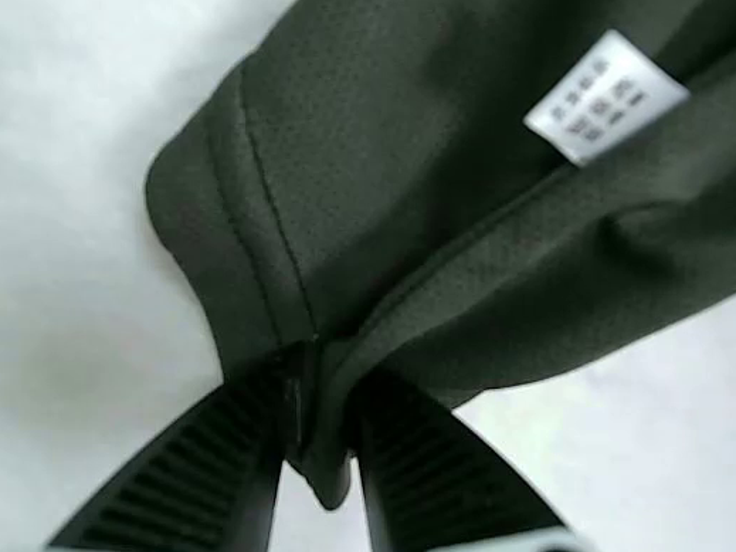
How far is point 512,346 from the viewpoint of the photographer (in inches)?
4.64

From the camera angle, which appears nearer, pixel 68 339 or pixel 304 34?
pixel 304 34

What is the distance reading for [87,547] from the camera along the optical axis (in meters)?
0.077

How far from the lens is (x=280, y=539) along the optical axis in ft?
0.473

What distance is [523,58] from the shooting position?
97mm

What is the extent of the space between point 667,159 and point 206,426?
0.083 metres

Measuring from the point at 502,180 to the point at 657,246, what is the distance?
1.10 inches

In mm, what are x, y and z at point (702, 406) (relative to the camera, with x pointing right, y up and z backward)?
(68, -27, -132)

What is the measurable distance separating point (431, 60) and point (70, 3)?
0.057 m

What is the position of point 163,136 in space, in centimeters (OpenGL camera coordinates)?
(-3.5, 2.4, -10.9)

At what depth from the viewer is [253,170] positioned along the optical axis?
4.02 inches

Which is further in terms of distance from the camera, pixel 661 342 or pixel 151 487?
pixel 661 342

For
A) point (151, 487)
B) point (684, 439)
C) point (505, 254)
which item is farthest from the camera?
point (684, 439)

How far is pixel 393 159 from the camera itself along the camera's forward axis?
0.105 meters

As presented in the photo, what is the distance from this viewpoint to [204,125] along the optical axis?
104 millimetres

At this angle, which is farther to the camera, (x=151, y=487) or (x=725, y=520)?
(x=725, y=520)

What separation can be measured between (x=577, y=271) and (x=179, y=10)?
0.080m

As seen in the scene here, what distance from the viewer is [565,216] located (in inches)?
4.14

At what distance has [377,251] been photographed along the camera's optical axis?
11.4cm

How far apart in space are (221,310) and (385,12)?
0.060 meters

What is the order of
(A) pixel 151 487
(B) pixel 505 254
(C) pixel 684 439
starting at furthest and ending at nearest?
1. (C) pixel 684 439
2. (B) pixel 505 254
3. (A) pixel 151 487

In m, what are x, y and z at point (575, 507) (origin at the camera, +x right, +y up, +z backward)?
(0.045, -0.051, -0.142)

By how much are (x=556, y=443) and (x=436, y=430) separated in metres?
0.046
